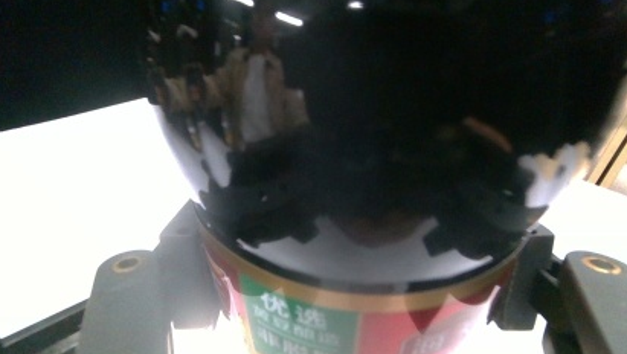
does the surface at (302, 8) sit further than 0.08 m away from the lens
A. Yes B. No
B
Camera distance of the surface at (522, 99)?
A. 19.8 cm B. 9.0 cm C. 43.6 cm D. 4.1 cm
D
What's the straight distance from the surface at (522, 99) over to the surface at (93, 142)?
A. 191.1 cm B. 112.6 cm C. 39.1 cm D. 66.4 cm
C
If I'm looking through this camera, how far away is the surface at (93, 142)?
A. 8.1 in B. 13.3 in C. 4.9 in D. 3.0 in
B
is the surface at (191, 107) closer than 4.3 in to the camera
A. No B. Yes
B
